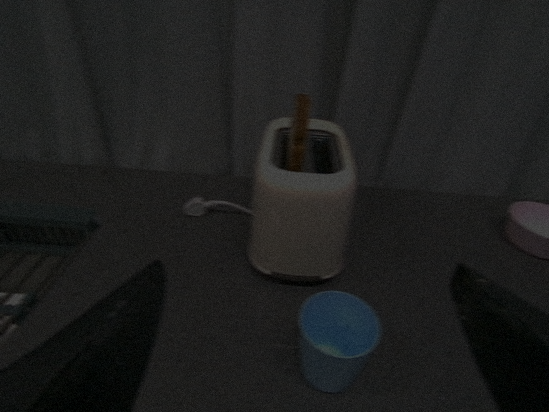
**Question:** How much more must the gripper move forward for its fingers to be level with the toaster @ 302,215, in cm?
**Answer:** 27.1

